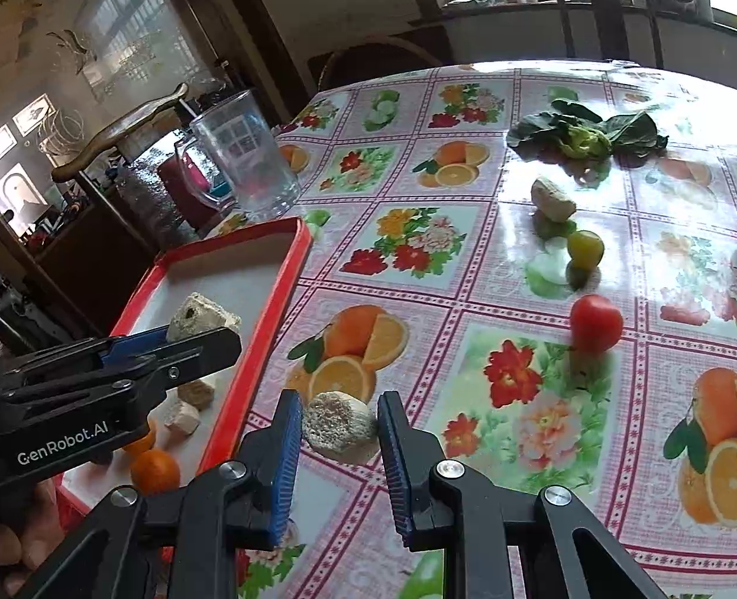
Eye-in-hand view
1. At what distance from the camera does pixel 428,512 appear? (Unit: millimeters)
71 millimeters
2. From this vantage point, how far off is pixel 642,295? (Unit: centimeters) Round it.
19 centimeters
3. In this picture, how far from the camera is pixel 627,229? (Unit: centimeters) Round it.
23 centimeters
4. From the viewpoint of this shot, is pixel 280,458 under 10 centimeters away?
yep
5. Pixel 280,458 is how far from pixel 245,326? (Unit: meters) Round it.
0.23 meters
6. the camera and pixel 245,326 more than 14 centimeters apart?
yep
